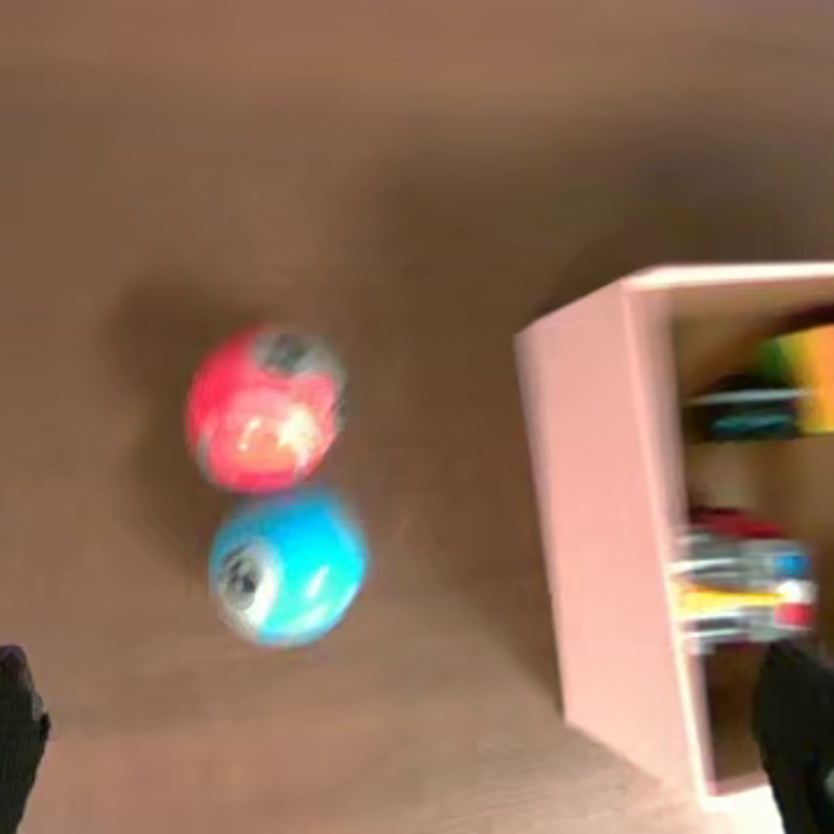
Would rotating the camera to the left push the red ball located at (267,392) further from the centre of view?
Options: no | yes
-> no
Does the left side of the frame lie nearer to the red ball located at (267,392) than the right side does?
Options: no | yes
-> yes
